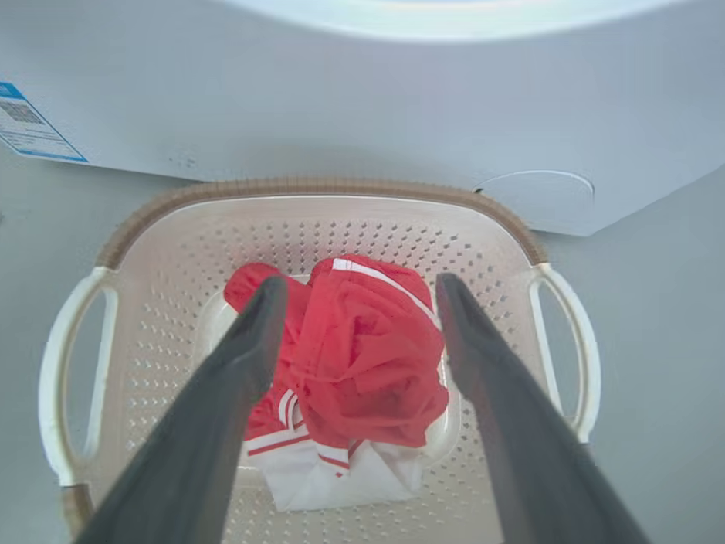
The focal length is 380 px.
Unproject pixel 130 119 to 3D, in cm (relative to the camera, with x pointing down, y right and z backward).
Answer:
(-11.9, -18.1, -29.1)

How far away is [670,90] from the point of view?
0.208 meters

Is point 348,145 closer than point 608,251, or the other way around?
point 348,145

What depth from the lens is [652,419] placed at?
1.279 ft

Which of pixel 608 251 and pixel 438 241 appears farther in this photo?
pixel 608 251

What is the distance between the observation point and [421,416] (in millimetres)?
243

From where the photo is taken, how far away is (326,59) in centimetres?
21.6

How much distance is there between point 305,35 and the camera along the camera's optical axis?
0.202 metres

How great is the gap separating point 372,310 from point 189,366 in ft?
0.591

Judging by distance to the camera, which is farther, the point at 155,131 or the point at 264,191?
the point at 155,131

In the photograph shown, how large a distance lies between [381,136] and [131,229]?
7.04 inches

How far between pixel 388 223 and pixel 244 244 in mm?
120

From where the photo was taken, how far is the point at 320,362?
0.261 meters

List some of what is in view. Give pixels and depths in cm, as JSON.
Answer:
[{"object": "cream perforated plastic basket", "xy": [312, 185], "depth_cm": 25.9}]

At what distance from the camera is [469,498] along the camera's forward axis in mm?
271

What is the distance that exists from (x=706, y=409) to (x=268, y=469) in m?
0.465

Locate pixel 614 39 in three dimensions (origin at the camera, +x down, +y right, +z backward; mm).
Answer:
(-119, 129, -182)

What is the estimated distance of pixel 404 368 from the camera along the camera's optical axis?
9.49 inches
